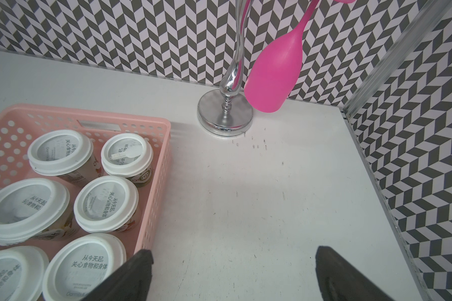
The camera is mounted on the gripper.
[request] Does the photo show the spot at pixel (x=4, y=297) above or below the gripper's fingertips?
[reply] below
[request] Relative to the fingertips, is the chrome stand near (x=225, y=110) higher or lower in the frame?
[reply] higher
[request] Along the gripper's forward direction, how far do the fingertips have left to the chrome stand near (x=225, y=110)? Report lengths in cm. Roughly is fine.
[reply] 37
